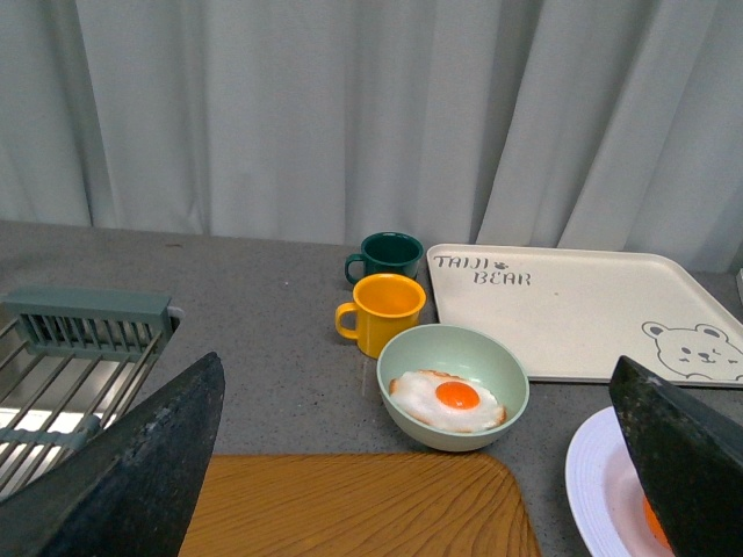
Operator: What is the separation between the fingertips and the plate at (605, 492)?
A. 630 millimetres B. 1171 millimetres C. 338 millimetres D. 2179 millimetres
Robot: C
